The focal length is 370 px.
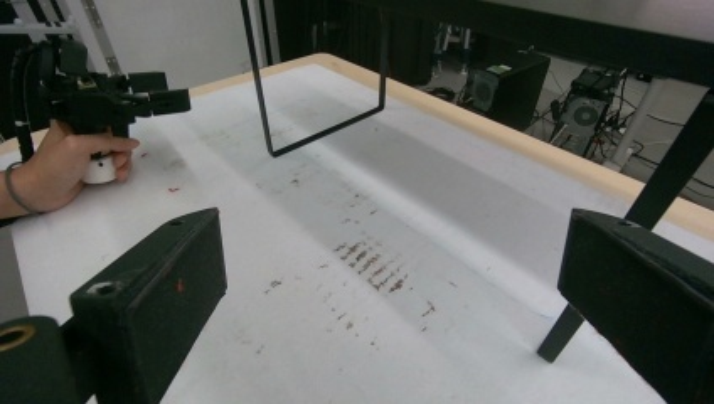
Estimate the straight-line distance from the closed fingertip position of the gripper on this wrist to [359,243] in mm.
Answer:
241

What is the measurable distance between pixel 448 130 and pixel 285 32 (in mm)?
1788

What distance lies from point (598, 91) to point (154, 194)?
5.206 feet

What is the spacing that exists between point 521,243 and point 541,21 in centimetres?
23.4

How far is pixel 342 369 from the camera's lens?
0.26 m

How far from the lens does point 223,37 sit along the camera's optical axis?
188.7cm

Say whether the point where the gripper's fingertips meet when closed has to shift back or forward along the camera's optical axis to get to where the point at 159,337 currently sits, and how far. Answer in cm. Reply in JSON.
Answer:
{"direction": "back", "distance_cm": 4.8}

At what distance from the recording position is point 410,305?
298 millimetres

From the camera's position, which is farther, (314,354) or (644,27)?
(314,354)

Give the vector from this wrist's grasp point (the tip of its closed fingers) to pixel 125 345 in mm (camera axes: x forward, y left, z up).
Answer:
(-55, 45, -16)

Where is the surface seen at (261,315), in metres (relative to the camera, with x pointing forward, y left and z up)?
(0.291, 0.075, -0.091)

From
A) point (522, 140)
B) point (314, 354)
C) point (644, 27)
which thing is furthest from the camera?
point (522, 140)

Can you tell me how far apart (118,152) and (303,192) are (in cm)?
20.8

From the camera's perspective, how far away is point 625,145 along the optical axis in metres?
1.47

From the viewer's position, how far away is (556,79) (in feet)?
7.93

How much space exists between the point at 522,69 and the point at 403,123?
1.33 metres

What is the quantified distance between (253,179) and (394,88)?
0.33m

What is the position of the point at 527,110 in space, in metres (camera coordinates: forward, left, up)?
(1.825, -0.858, 0.457)

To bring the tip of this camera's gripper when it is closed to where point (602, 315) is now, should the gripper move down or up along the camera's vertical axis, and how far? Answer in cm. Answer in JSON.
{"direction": "down", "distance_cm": 1.8}

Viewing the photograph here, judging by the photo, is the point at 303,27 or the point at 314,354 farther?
the point at 303,27

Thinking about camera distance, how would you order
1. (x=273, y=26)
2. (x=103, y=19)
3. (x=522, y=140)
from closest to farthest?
(x=522, y=140)
(x=103, y=19)
(x=273, y=26)

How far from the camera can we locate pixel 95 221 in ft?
1.24

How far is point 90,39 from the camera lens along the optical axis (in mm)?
1527

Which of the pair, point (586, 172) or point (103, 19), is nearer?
point (586, 172)

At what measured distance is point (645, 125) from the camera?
188.2 centimetres

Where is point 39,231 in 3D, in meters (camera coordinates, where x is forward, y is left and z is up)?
(0.366, 0.319, -0.030)

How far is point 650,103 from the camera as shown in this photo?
1284 millimetres
